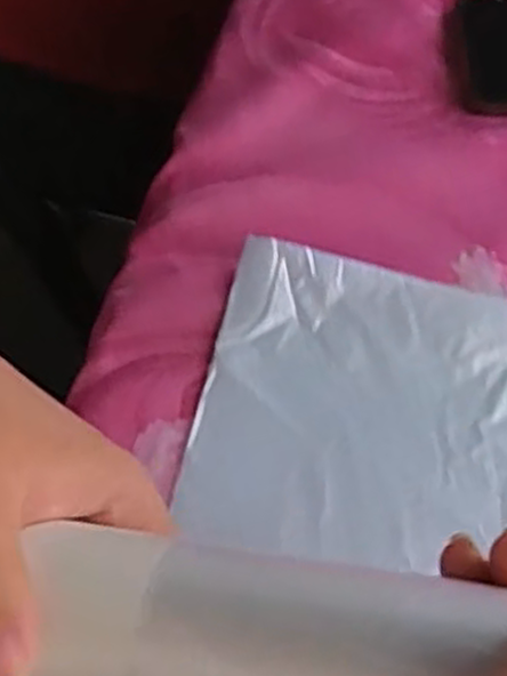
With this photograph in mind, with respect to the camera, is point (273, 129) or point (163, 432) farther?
point (273, 129)

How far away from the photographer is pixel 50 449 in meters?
0.23

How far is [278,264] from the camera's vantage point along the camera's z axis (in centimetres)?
39.1

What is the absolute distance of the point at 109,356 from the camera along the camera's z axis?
39.4 cm

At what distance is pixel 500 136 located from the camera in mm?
433

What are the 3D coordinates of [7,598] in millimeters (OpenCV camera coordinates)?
(-51, 55, 194)

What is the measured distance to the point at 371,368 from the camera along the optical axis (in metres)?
0.38

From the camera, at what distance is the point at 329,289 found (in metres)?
0.39

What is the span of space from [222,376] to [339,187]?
0.370 ft

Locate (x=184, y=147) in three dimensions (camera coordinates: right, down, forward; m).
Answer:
(-0.032, -0.091, 0.430)

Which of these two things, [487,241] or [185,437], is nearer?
[185,437]

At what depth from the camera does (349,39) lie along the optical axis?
462 millimetres

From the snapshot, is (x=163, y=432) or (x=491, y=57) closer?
(x=163, y=432)

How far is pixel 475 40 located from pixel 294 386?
21.4cm

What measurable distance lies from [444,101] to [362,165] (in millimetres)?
57

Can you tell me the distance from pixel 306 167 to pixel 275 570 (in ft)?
0.87

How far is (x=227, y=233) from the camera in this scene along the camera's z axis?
0.41m

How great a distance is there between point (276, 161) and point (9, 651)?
28.8 cm

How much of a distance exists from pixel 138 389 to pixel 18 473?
16.7 centimetres

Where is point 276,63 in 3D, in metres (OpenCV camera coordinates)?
(0.012, -0.141, 0.457)

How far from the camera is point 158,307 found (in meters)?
0.40
